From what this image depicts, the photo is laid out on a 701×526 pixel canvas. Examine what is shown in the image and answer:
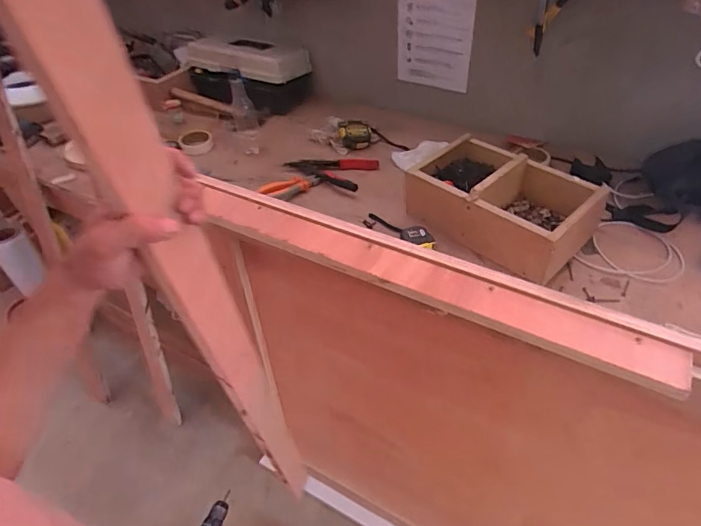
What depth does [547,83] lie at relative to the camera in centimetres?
106.5

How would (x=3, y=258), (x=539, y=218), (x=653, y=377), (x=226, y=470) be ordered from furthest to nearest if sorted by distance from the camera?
(x=3, y=258) → (x=226, y=470) → (x=539, y=218) → (x=653, y=377)

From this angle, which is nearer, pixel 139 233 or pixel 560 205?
pixel 139 233

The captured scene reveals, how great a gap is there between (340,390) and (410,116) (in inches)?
32.74

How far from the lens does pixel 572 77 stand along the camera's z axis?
1.018m

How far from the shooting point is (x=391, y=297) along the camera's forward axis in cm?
74.6

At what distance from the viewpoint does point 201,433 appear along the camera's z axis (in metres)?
1.587

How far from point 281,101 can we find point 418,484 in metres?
1.106

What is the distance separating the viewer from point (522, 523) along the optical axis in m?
0.970

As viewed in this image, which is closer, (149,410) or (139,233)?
(139,233)

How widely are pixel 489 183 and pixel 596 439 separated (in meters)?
0.488

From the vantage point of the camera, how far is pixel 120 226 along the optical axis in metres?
0.373

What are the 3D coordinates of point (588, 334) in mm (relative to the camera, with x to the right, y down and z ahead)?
(292, 88, 542)

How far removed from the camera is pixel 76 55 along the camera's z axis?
31.6 centimetres

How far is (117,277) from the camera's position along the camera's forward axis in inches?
17.00

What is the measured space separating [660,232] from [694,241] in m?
0.062

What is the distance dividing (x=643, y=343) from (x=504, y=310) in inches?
6.56

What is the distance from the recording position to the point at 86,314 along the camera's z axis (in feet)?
1.414

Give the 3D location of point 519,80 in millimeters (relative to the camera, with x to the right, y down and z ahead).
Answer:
(407, -440, 1074)

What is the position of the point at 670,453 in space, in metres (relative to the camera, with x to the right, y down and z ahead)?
(0.468, 0.279, 0.636)

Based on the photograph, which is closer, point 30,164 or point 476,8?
point 476,8

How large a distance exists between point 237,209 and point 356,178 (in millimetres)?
440

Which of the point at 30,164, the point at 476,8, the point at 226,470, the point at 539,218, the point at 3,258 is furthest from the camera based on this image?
the point at 3,258
